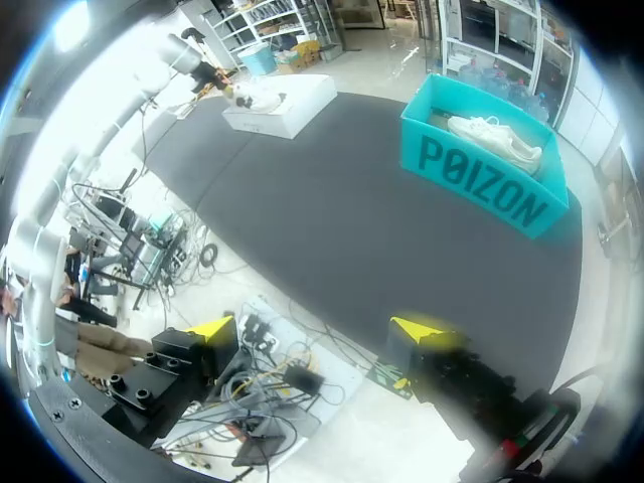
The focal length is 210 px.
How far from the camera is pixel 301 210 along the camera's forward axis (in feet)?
1.695

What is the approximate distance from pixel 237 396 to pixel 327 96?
139.5 centimetres

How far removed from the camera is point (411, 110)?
1.191ft

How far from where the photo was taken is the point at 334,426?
0.860m

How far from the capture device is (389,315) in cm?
37.2

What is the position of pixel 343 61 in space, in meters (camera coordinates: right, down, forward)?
(0.426, -2.717, 2.280)

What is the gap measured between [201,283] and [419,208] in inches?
63.03

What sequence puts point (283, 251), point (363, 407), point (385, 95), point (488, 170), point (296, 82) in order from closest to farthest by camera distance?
point (488, 170) → point (283, 251) → point (296, 82) → point (363, 407) → point (385, 95)

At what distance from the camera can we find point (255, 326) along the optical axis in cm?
108.6

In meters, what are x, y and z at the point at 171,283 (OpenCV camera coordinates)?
(-1.297, 0.353, 1.588)

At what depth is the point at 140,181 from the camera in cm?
280.4

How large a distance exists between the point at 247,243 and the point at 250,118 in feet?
1.534

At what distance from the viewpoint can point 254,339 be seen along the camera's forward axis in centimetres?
105.7

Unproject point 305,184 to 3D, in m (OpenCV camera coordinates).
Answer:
(-0.025, -0.156, 0.543)

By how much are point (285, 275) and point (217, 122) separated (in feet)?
3.065

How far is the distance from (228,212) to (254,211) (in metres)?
0.096

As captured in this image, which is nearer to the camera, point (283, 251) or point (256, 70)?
point (283, 251)

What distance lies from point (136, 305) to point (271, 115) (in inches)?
94.40

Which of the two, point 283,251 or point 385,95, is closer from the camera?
point 283,251

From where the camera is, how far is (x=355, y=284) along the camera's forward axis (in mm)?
414

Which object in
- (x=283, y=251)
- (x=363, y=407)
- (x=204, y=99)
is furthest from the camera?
(x=204, y=99)

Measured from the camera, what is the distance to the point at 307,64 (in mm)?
2423

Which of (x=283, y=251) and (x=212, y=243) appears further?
(x=212, y=243)
